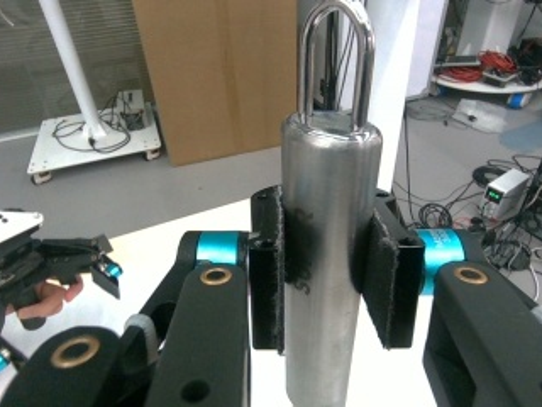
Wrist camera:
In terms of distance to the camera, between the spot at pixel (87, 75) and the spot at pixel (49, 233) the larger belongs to the spot at pixel (87, 75).
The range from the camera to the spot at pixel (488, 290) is 0.06 m.
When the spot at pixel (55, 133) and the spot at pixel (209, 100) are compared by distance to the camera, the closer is the spot at pixel (209, 100).
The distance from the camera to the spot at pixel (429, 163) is 1.98 m.
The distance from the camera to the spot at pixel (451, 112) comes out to 2.42 m.
